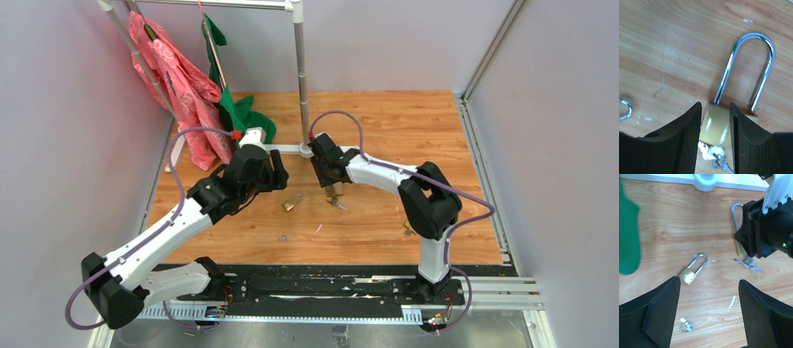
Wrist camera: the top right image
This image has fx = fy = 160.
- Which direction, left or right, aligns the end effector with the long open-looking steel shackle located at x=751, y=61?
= right
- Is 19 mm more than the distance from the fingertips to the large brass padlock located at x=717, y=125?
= nope
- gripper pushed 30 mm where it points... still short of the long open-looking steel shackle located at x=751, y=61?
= yep
